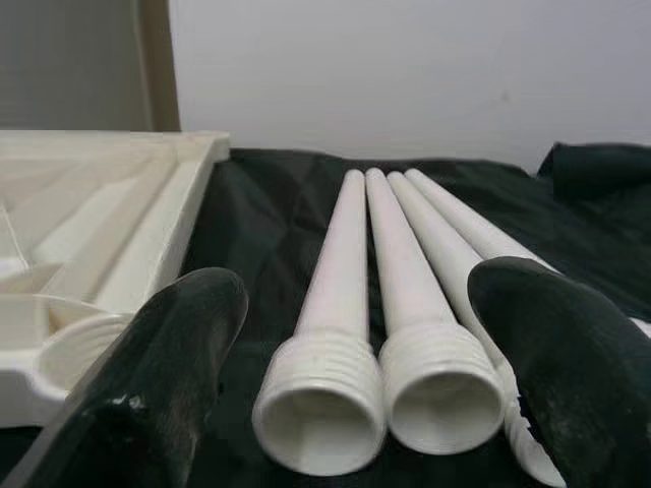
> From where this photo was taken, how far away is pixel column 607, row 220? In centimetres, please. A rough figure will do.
41 cm
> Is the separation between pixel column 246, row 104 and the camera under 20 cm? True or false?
false
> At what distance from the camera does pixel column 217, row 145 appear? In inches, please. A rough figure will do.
22 in
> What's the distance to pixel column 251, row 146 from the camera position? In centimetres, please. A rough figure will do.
60 cm
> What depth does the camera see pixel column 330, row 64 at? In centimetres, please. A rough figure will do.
56 cm
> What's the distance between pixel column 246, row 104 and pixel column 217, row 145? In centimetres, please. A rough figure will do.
8 cm
